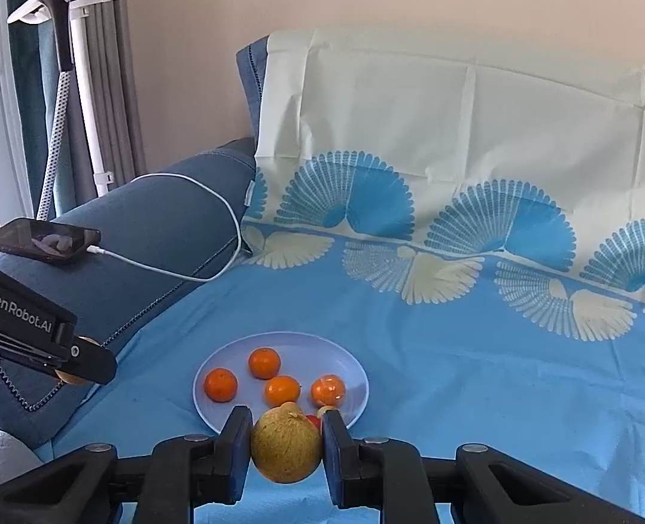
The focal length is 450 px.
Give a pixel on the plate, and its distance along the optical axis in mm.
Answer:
[233, 359], 529 mm

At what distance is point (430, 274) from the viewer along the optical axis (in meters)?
0.727

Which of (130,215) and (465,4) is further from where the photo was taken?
(465,4)

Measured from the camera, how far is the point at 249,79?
85.9 centimetres

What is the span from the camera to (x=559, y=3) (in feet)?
2.162

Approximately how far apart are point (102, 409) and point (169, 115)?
0.887 meters

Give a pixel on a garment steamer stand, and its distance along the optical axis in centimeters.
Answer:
(65,63), 76.0 centimeters

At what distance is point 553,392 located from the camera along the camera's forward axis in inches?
19.32

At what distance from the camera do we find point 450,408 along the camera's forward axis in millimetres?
473

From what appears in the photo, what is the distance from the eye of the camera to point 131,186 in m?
0.686

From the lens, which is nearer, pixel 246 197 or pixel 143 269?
pixel 143 269

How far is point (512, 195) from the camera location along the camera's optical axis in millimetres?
715

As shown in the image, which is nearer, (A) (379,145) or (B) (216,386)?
(B) (216,386)

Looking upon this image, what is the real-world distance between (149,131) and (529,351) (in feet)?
3.562

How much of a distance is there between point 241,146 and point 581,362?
0.782 m

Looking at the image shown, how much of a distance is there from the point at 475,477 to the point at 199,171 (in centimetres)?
77.3

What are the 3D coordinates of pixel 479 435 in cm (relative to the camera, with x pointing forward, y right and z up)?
(43.5, 17.2, -18.1)

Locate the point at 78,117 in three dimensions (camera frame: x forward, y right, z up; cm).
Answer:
(90.4, -56.1, 35.7)

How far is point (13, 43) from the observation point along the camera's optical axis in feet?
2.627
